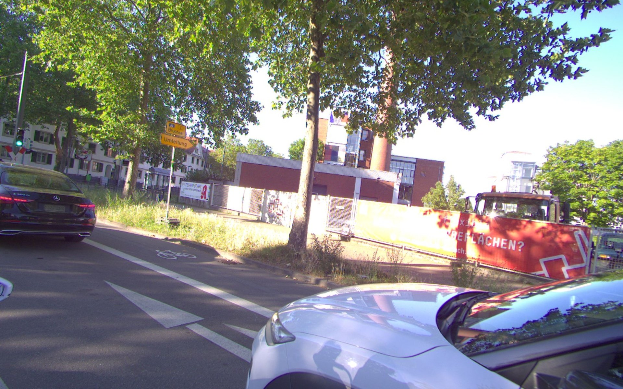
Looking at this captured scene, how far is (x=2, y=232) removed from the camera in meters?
5.23

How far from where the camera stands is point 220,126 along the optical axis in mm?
19257

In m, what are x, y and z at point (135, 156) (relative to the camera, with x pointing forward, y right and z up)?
(15.63, -8.68, 2.22)

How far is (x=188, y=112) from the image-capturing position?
19.3 meters

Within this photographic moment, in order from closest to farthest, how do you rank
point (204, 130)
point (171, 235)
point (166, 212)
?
point (171, 235)
point (166, 212)
point (204, 130)

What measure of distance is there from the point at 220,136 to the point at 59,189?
1301cm

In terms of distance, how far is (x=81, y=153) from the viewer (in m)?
43.4

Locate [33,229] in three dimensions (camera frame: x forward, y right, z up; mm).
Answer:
(5506, -4805, -435)

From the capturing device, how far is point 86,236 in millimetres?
6266

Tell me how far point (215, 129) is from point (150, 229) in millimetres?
10093

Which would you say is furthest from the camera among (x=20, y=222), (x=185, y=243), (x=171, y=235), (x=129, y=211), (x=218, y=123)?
(x=218, y=123)

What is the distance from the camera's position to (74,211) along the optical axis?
5975 mm

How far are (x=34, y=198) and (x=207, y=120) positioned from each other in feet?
52.6

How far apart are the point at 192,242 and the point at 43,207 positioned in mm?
3661

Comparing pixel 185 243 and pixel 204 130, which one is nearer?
pixel 185 243

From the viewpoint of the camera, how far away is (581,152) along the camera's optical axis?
24181mm

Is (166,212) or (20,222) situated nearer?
(20,222)

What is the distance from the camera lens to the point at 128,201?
12.9 m

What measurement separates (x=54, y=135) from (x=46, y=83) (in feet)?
54.3

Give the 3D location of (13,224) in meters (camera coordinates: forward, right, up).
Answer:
(5.19, -4.86, -0.33)

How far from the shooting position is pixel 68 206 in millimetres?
5960

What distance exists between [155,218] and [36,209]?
6323 millimetres

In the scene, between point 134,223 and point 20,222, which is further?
point 134,223
